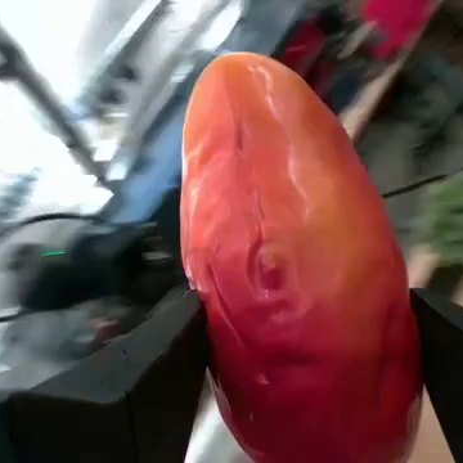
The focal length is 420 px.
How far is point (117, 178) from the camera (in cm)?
470.0
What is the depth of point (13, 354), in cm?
476.8
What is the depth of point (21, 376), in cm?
479.1
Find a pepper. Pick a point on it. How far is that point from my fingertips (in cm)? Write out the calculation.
Where the fingertips would meet: at (306, 304), depth: about 10.9 cm
Pepper: at (297, 259), depth: about 8.6 cm
Forward = object depth - fingertip depth = 8.6 - 10.9 = -2.3 cm
Right of the fingertips: about -0.4 cm
Down from the fingertips: about -1.3 cm
Distance = sqrt(forward^2 + right^2 + down^2) = sqrt((-2.3)^2 + (-0.4)^2 + (-1.3)^2) = 2.7 cm
